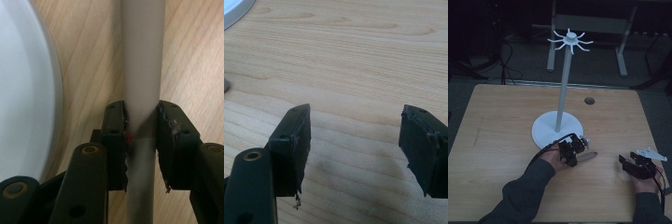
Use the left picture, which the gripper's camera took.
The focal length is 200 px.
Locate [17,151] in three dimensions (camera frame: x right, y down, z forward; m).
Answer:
(-0.053, 0.022, 0.115)

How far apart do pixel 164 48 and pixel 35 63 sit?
73 mm

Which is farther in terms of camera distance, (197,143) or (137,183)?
(137,183)

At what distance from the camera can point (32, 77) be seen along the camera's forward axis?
0.11m

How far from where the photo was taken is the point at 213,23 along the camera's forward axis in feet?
0.38

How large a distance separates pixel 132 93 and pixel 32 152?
0.07m

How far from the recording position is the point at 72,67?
0.12m

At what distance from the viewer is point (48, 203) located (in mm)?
66

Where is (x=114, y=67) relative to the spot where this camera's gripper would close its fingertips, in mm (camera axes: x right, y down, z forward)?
(-14, -34, 8)

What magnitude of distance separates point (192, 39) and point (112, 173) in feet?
0.29

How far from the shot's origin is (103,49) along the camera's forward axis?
0.12 meters

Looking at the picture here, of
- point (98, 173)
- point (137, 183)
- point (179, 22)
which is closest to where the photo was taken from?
point (98, 173)

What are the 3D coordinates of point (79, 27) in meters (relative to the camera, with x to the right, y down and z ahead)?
(-0.019, -0.050, 0.120)

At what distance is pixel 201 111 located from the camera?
4.65 inches

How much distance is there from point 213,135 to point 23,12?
0.417 ft

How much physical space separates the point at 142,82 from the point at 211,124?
0.06 m

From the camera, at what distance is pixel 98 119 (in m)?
0.12

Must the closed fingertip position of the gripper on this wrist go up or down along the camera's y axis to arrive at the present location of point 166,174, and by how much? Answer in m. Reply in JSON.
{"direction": "down", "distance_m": 0.018}

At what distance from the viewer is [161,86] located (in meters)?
0.12

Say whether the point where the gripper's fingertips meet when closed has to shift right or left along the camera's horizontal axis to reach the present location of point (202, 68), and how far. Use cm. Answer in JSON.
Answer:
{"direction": "right", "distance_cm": 3.8}

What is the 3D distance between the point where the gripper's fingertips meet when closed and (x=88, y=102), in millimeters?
33

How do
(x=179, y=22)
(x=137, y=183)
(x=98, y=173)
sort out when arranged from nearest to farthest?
(x=98, y=173) < (x=137, y=183) < (x=179, y=22)

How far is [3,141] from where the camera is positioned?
0.12 meters

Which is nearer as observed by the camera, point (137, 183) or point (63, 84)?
point (137, 183)

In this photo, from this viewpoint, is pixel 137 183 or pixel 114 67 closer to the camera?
pixel 137 183

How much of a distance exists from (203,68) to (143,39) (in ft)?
0.19

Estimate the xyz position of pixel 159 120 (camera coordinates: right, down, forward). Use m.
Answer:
(0.021, 0.004, 0.089)
